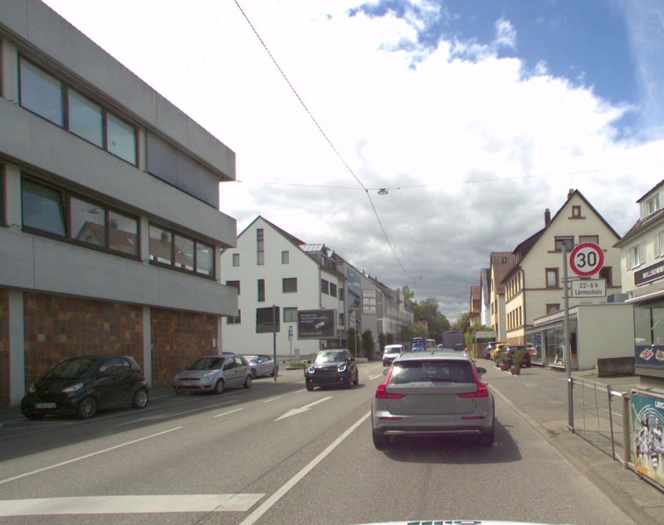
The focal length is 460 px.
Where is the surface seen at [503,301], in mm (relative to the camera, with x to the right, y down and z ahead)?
(19499, 4086, 49961)

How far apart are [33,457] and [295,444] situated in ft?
13.3

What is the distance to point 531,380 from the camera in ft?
55.8

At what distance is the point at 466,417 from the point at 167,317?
18.4 m

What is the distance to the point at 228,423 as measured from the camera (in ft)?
33.3

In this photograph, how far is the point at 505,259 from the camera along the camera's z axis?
178 feet

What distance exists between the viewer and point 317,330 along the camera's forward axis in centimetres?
4517

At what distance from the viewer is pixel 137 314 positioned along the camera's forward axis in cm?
2054

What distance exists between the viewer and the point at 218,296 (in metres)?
24.9

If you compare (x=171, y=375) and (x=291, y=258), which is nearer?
(x=171, y=375)

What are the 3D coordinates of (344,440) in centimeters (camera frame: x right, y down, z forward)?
(20, 285, 738)

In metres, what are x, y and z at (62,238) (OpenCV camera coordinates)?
(-8.47, -0.58, 17.99)

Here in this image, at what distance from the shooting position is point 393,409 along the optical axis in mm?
6141

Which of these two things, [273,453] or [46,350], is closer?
[273,453]

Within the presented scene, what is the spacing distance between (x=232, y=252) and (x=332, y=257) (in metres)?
11.1

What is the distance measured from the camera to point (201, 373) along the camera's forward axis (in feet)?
60.2

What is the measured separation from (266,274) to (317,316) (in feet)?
37.8

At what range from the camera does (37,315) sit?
54.7 feet

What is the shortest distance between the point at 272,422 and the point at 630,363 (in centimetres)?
1459

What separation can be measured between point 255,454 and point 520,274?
3346cm

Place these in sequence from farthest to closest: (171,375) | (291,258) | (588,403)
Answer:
(291,258) > (171,375) > (588,403)

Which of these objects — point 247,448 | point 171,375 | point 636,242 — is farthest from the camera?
point 636,242

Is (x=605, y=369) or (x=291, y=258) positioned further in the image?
(x=291, y=258)
